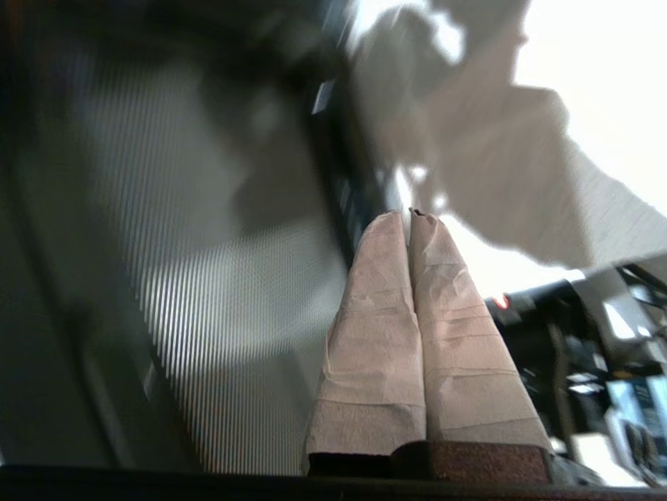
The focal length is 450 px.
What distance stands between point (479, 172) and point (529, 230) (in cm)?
5.3

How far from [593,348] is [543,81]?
2.468 feet

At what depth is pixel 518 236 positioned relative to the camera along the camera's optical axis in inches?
11.74

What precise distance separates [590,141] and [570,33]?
0.067 metres

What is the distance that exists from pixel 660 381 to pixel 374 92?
82.7 centimetres

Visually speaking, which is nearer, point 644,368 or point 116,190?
point 116,190

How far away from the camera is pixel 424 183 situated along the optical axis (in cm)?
30.1

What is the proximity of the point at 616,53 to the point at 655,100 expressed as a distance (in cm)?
3.6

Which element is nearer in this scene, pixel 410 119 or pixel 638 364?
pixel 410 119

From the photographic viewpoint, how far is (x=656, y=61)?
24.8cm

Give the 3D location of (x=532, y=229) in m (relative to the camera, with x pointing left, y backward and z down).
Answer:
(-0.136, -0.297, -0.014)

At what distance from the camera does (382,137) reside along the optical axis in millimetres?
300

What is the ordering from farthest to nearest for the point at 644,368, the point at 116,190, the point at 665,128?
the point at 644,368
the point at 665,128
the point at 116,190

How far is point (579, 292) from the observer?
85.8 cm

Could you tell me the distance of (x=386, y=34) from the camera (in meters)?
0.284

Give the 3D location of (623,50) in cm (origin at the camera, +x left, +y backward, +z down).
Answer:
(-17.2, -25.4, -11.9)

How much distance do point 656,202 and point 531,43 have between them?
0.125 m

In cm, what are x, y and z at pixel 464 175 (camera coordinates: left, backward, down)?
(-8.7, -29.3, -4.9)

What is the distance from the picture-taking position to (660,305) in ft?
2.707

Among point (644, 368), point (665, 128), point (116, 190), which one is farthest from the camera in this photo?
point (644, 368)

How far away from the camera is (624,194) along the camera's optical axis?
271mm

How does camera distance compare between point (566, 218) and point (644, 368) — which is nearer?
point (566, 218)

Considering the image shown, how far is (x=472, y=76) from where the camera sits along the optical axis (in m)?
0.270
